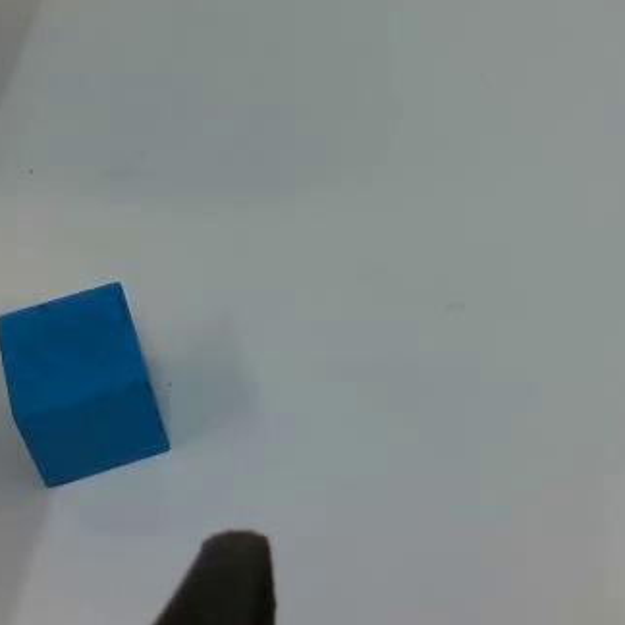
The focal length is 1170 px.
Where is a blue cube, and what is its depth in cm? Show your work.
Pixel: (87, 421)
Edge pixels: (53, 302), (102, 470)
Size in pixels = √((102 - 53)² + (470 - 302)²) = 175 px
Physical size ≈ 6.6 cm
Depth = focal length × physical size / size in pixels = 1170 × 6.6 / 175 = 44.1 cm
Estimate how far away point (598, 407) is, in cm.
45.1
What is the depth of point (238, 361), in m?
0.48
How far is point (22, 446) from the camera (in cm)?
45.9
